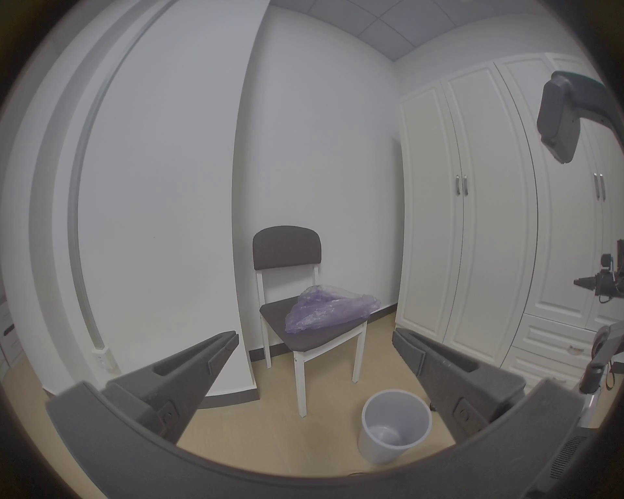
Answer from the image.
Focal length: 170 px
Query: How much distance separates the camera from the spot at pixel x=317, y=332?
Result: around 547 mm
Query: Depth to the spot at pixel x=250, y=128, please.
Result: around 739 mm
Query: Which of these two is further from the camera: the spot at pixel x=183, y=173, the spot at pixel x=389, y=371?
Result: the spot at pixel x=389, y=371
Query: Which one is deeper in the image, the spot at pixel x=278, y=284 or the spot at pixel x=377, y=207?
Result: the spot at pixel x=377, y=207
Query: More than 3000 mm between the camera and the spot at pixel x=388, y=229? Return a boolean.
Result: false
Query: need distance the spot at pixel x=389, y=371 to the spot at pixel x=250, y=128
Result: around 1549 mm
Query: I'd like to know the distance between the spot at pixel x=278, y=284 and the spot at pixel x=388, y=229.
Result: around 967 mm
